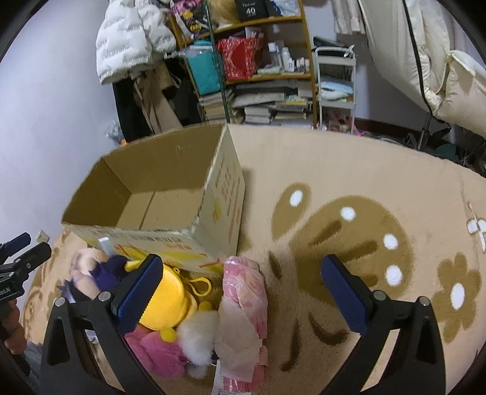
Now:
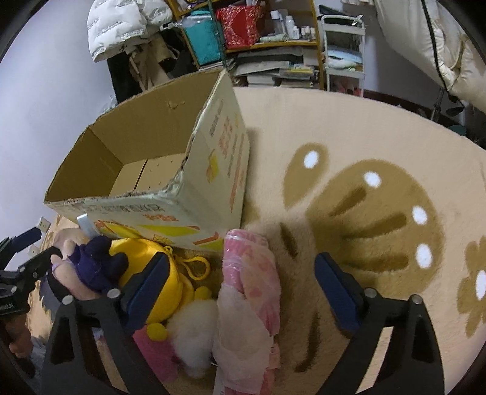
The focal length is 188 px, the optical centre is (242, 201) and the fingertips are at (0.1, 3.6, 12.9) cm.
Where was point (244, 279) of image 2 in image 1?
[239, 293]
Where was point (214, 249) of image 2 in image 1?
[215, 272]
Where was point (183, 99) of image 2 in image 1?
[190, 144]
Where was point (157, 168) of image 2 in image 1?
[164, 200]
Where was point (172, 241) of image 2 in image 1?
[181, 264]
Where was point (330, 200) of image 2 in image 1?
[311, 232]
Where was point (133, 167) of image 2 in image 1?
[141, 197]
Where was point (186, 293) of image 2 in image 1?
[191, 306]
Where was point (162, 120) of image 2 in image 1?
[171, 160]
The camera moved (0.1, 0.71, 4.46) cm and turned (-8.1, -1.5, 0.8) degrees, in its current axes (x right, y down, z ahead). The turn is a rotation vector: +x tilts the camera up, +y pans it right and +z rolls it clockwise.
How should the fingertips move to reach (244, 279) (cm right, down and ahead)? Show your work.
Same point in image 1: (239, 293)
Lens distortion: too large to triangulate
Depth ≈ 11.7 cm
Right of the camera ≈ 0.1 cm
Down from the camera ≈ 5.1 cm
Offset = (right, down, depth) - fingertips = (0.1, 5.1, 11.7) - (0.1, 3.6, 12.9) = (0.0, 1.5, -1.2) cm
Between the fingers? maybe
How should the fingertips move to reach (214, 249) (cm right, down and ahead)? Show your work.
Same point in image 1: (215, 272)
Lens distortion: small
Without the rotation = (215, 272) rotated by (8.1, 1.5, -0.8) degrees = (222, 243)
Parallax in x = 222 - 214 = 8 px, too small to triangulate
Depth ≈ 16.2 cm
Right of the camera ≈ -2.4 cm
Down from the camera ≈ 4.3 cm
Offset = (right, down, depth) - fingertips = (-2.4, 4.3, 16.2) - (0.1, 3.6, 12.9) = (-2.5, 0.7, 3.3) cm
Between the fingers? no
